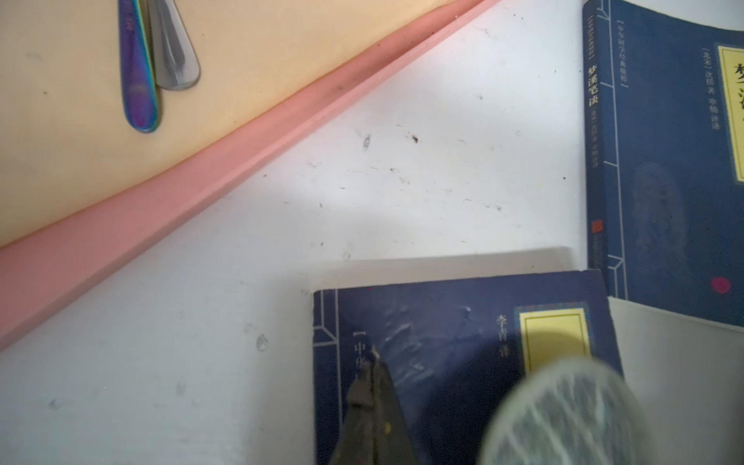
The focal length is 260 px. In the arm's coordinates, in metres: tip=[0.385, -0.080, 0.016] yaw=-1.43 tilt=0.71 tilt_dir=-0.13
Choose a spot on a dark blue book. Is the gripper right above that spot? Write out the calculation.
Dark blue book: pixel (442, 334)
Where the gripper would land: (367, 368)
Gap right in the image ≈ 0.022 m
Gap up in the image ≈ 0.014 m
Image right, in the arm's axes = (cos(yaw), sin(yaw)) = (cos(-1.43), sin(-1.43)) = (0.140, -0.990)
Image up, in the arm's axes = (-sin(yaw), cos(yaw)) = (0.990, 0.140)
Move = gap right * image right + gap up * image up = 0.022 * (0.140, -0.990) + 0.014 * (0.990, 0.140) = (0.017, -0.020) m
Goal = tip + move = (0.385, -0.080) + (0.017, -0.020) = (0.402, -0.100) m
Distance to move = sqrt(0.017^2 + (-0.020)^2) = 0.026 m
Lined up (within 0.02 m)? 0.026 >= 0.02, so no
